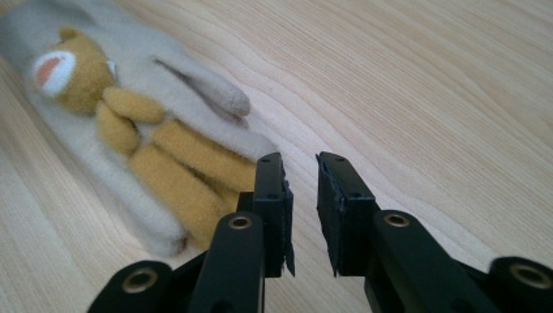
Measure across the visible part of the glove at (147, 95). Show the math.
Physical size ≈ 8.6 cm
Endpoints: (75, 155), (191, 60)
Apparent size = √((191 - 75)² + (155 - 60)²) = 150 px
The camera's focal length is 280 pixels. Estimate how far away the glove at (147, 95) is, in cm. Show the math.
Depth = focal length · physical size / apparent size = 280 · 8.6 / 150 = 16.1 cm
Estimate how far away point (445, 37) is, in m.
0.23
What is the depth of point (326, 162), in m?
0.09
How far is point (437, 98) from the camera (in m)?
0.20
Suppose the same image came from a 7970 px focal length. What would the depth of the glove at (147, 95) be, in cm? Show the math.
Depth = focal length · physical size / apparent size = 7970 · 8.6 / 150 = 456.9 cm
